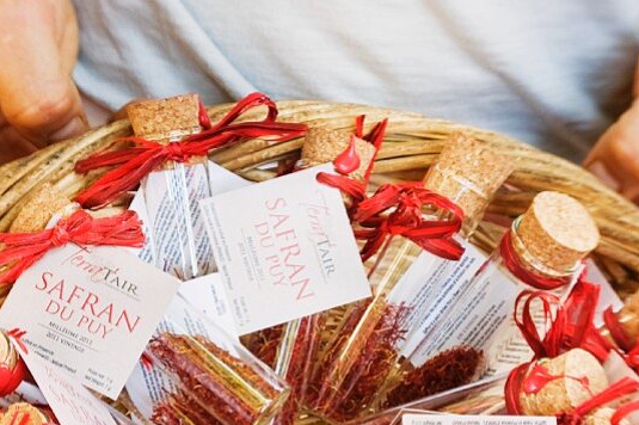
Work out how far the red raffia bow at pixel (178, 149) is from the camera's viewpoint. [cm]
48.6
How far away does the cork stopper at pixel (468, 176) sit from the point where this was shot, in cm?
48.5
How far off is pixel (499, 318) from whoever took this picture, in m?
0.500
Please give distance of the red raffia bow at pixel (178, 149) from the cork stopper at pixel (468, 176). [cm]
10.1
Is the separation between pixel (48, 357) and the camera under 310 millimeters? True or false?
False.
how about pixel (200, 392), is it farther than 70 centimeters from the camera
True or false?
False.
